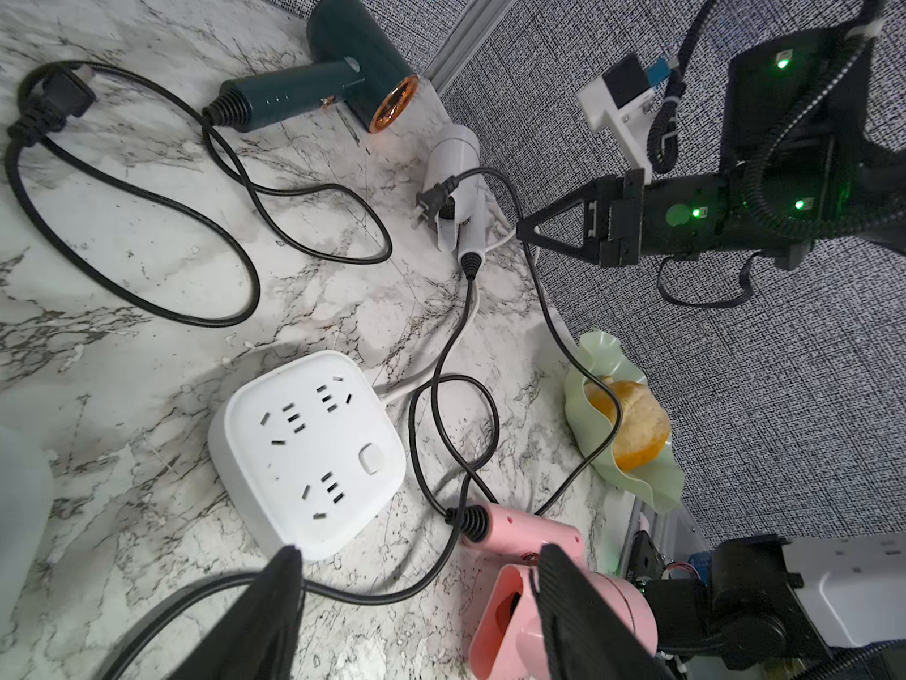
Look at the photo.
- Based on the image, should the gripper go right or left to steer clear of the black plug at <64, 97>?
- right
- Which sideways direction is toward the white socket block at <306, 445> for the gripper, left or right?
- left
- up or down in the image to move the gripper away from the black plug?
- down
- If the robot picked up the white socket block at <306, 445>, which way would it have to carry it in the image to reach the black plug, down or up?
- up
